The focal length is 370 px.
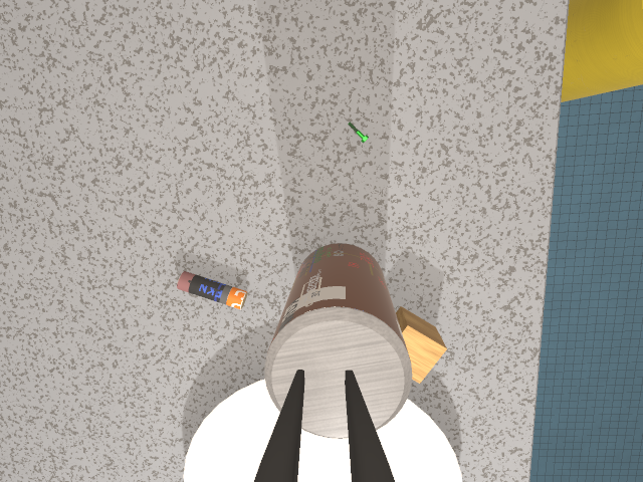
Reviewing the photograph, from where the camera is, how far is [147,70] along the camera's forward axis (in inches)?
9.96

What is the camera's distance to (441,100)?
0.809 ft

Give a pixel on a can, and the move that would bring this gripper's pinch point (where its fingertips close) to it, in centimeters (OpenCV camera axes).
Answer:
(339, 338), offset (0.6, -1.3, 0.8)

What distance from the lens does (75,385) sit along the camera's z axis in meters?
0.316

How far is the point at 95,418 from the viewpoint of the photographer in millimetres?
323

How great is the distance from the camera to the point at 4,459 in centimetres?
34.0

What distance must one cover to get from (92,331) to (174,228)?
11.6 centimetres

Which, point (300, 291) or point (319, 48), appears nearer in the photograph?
point (300, 291)

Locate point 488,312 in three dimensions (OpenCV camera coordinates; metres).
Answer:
(0.125, 0.054, 0.279)

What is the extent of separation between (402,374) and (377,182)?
0.464ft

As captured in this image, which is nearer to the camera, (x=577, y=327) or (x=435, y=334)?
(x=435, y=334)

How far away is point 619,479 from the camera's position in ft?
3.724

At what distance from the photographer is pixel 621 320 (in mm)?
1017

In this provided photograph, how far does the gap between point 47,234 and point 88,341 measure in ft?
0.302

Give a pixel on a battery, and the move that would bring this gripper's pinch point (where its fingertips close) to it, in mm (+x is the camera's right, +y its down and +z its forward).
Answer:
(212, 289), offset (-81, -19, 124)

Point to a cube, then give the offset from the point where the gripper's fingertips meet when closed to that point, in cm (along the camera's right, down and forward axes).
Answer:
(420, 342), offset (6.6, 1.5, 10.4)

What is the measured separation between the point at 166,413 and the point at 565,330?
1.084 meters

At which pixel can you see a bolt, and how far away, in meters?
(359, 133), 0.251 meters

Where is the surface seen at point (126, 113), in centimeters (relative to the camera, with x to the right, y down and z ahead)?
(-13.7, -8.9, 26.1)

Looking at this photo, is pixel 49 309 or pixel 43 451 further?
pixel 43 451

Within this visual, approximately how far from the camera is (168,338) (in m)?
0.301
